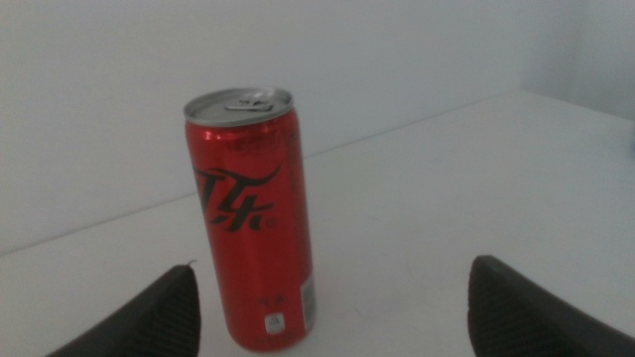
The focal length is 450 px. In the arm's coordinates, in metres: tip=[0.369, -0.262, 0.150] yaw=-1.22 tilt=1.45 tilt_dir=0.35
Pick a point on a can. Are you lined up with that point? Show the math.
Can: pixel (254, 214)
Going straight down, the gripper lands: below the image
Offset right in the image ≈ -0.034 m
Offset up in the image ≈ 0.092 m
Image right, in the arm's axes = (cos(yaw), sin(yaw)) = (cos(-1.22), sin(-1.22)) = (0.344, -0.939)
Image up, in the arm's axes = (-sin(yaw), cos(yaw)) = (0.939, 0.344)
Move = offset right * image right + offset up * image up = -0.034 * (0.344, -0.939) + 0.092 * (0.939, 0.344) = (0.075, 0.064) m
Goal = tip + move = (0.369, -0.262) + (0.075, 0.064) = (0.444, -0.198) m
Distance to move = sqrt(0.075^2 + 0.064^2) = 0.099 m
Lined up (within 0.02 m)? 0.099 >= 0.02, so no
